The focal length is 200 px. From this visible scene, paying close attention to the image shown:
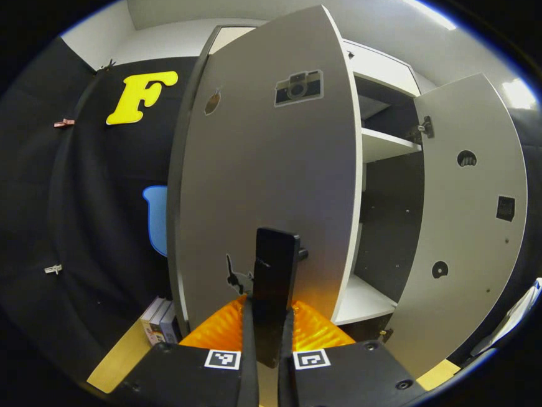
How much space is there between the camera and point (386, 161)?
0.513m

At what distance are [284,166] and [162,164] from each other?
65.0 cm

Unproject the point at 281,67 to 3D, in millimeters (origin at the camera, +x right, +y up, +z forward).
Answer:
(12, 150, 151)

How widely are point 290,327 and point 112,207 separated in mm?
815

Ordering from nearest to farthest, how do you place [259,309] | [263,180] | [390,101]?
1. [259,309]
2. [263,180]
3. [390,101]

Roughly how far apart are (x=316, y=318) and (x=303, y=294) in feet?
0.133

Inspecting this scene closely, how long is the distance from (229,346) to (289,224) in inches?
4.05

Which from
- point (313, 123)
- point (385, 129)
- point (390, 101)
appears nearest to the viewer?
point (313, 123)

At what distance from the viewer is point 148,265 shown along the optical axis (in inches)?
25.58

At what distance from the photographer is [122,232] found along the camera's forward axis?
24.31 inches

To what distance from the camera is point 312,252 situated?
0.135m

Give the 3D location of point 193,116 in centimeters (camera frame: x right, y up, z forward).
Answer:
(-12.0, 15.7, 27.0)

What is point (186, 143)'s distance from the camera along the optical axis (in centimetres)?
27.6

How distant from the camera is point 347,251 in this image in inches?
4.75

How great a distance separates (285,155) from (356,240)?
605 mm

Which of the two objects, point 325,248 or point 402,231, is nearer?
point 325,248

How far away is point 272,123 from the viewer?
159 millimetres

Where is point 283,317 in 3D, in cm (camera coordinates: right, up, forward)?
(0.8, -7.9, 10.3)

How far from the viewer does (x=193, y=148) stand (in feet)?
0.848

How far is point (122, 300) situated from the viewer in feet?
2.035

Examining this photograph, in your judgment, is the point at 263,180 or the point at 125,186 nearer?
the point at 263,180

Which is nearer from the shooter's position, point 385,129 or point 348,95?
point 348,95

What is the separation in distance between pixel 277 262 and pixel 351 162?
8.5cm
